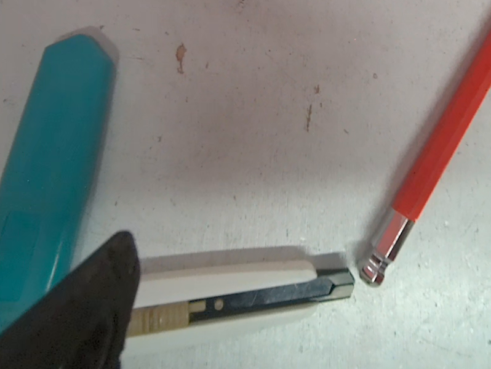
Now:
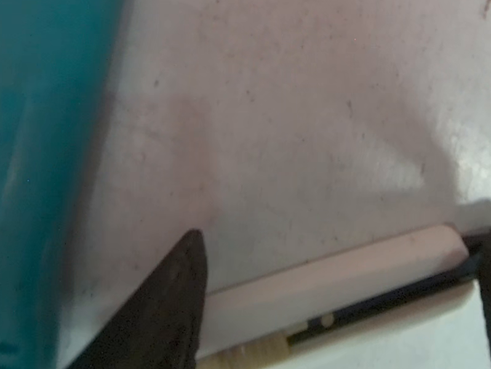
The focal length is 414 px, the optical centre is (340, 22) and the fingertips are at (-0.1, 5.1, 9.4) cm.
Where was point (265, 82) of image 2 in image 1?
[181, 192]
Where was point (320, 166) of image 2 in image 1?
[220, 241]
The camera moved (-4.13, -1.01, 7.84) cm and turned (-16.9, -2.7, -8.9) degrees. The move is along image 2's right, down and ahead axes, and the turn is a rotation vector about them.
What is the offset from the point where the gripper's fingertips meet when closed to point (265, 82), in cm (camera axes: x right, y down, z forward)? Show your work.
Match in image 1: (181, 192)
Lens distortion: small
Corrected for the turn = (181, 192) rotated by (16.9, 2.7, 8.9) degrees = (199, 38)
Disparity in x = 199 - 265 = -66 px
Pixels from centre = 199 - 340 = -141 px
Depth = (focal length · move right - pixels from centre · move ahead) / disparity = (414 · (-4.13) - (-141) · 7.84) / (-66) = (-1709.82 - (-1105.44)) / (-66) = -604.38 / (-66) = 9.2 cm
Right of the camera = (x - centre x) · depth / focal length = (265 - 340) · 9.2 / 414 = -1.7 cm
Down from the camera = (y - centre y) · depth / focal length = (82 - 22) · 9.2 / 414 = 1.3 cm
From the fingertips = (right, down, depth) - fingertips = (-1.7, 1.3, 9.2) - (-0.1, 5.1, 9.4) = (-1.6, -3.8, -0.2) cm
Between the fingers? no
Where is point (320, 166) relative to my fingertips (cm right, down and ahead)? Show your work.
Match in image 1: (220, 241)
Lens distortion: small
Corrected for the turn = (220, 241) rotated by (16.9, 2.7, 8.9) degrees = (231, 84)
Disparity in x = 231 - 320 = -89 px
Pixels from centre = 231 - 340 = -109 px
Depth = (focal length · move right - pixels from centre · move ahead) / disparity = (414 · (-4.13) - (-109) · 7.84) / (-89) = (-1709.82 - (-854.56)) / (-89) = -855.26 / (-89) = 9.6 cm
Right of the camera ≈ -0.5 cm
Down from the camera ≈ 3.1 cm
From the fingertips = (right, down, depth) - fingertips = (-0.5, 3.1, 9.6) - (-0.1, 5.1, 9.4) = (-0.4, -2.0, 0.2) cm
Between the fingers? maybe
